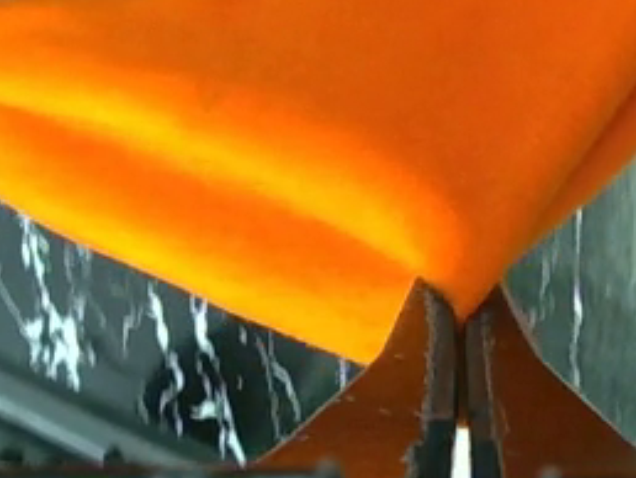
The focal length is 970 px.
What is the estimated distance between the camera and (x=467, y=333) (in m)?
0.12

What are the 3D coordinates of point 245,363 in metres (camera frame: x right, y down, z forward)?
(-0.034, 0.061, 0.493)

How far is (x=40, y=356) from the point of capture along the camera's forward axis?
0.63 metres

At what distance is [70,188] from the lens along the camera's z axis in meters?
0.23

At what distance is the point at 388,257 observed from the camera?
16.4 centimetres

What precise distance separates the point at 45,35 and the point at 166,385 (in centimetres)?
34.4

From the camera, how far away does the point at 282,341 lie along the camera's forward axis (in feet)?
1.53

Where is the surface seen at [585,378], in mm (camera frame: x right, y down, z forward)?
(100, 52, 353)

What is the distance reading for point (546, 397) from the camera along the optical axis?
96 millimetres

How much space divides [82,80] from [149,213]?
1.32 inches

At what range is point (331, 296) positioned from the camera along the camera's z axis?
0.580ft

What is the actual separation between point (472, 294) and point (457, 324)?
0.082 ft

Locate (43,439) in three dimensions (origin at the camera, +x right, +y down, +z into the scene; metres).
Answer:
(-0.173, 0.128, 0.664)

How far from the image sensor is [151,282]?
0.52 metres

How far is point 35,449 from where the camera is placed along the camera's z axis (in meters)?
0.67
